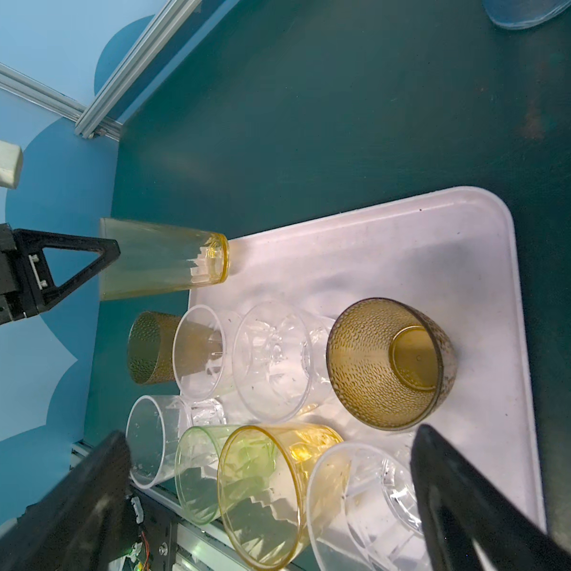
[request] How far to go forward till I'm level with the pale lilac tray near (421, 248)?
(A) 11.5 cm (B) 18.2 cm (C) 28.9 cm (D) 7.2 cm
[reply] (B) 18.2 cm
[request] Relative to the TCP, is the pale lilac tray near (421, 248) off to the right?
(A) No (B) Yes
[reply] (B) Yes
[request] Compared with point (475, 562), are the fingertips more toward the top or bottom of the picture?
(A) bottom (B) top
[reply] (B) top
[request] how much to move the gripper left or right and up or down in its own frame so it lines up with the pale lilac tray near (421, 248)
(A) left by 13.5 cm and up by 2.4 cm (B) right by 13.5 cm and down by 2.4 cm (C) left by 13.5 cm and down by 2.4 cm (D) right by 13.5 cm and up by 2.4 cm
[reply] (B) right by 13.5 cm and down by 2.4 cm
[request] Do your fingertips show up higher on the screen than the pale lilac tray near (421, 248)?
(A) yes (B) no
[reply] (B) no
